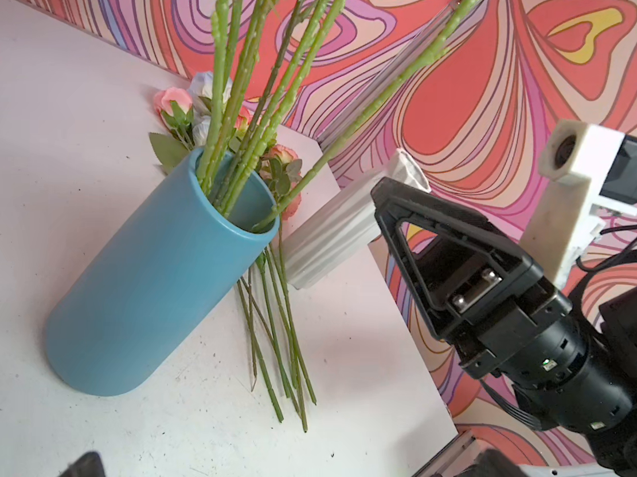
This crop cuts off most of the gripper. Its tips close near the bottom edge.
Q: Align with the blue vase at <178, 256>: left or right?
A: left
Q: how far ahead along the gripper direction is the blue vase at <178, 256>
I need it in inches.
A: 5.6 in
